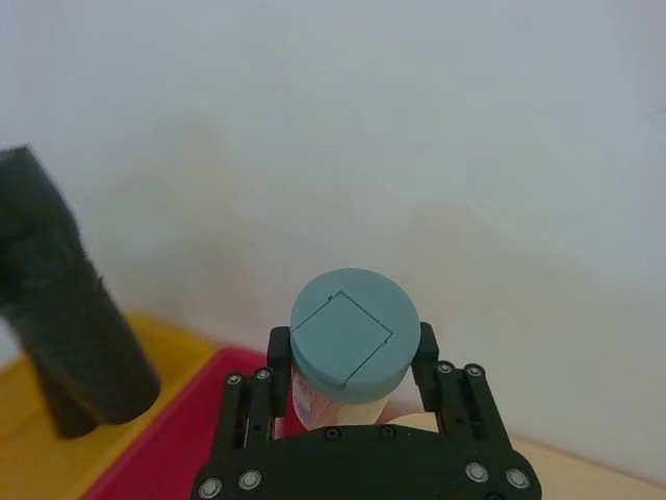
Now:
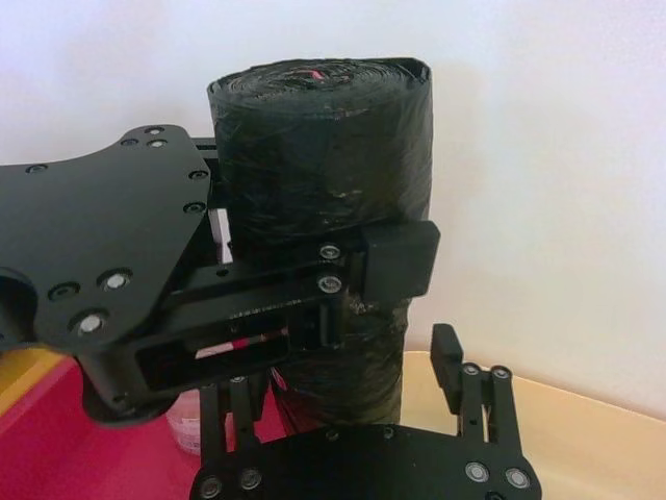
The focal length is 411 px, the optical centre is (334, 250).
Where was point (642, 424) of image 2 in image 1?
[613, 481]
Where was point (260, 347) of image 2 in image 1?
moved
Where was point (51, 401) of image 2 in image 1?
[148, 448]
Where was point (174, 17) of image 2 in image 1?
[239, 175]
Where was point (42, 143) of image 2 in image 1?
[140, 250]
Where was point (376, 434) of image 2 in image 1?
on the gripper
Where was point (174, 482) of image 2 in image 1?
out of view
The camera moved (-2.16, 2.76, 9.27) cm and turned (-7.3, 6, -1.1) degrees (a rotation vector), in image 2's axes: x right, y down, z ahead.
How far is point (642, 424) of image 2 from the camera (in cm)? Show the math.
Same point in image 1: (613, 481)
Lens distortion: small
Corrected for the turn = (613, 481) rotated by (7.3, -6, 1.1) degrees = (537, 409)
Parallax in x = 537 - 642 = -105 px
Pixels from centre = 537 - 334 = 203 px
Depth = (focal length × move right - pixels from centre × move ahead) / parallax = (411 × (-2.16) - 203 × 9.27) / (-105) = (-887.76 - 1881.81) / (-105) = -2769.57 / (-105) = 26.4 cm
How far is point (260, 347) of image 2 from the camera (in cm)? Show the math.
Same point in image 1: it moved, so can't triangulate
Depth by eye ≈ 9.4 cm
